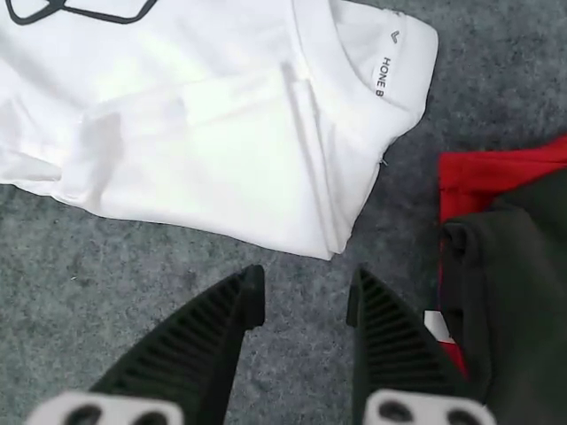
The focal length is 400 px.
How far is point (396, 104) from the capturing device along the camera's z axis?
0.675 ft

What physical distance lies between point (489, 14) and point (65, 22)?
0.728 feet

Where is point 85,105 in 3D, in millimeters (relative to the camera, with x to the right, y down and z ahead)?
(-103, -54, 200)

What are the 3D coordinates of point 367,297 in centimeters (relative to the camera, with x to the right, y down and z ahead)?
(2.2, 2.4, 11.5)

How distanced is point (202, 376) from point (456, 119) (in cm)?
19.3

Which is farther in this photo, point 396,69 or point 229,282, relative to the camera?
point 396,69

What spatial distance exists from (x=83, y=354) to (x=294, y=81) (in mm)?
178

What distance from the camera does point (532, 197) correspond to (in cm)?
17.3

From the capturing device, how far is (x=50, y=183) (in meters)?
0.192

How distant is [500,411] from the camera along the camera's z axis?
153 mm

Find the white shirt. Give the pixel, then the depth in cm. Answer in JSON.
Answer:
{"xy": [205, 133], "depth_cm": 19.6}

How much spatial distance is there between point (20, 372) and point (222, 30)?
0.204 metres

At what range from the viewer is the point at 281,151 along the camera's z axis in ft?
0.626

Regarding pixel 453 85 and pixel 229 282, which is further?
pixel 453 85

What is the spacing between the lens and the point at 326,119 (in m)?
0.207

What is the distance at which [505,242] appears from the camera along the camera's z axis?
15.4 cm

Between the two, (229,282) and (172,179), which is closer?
(229,282)

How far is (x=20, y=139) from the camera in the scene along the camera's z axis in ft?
0.650
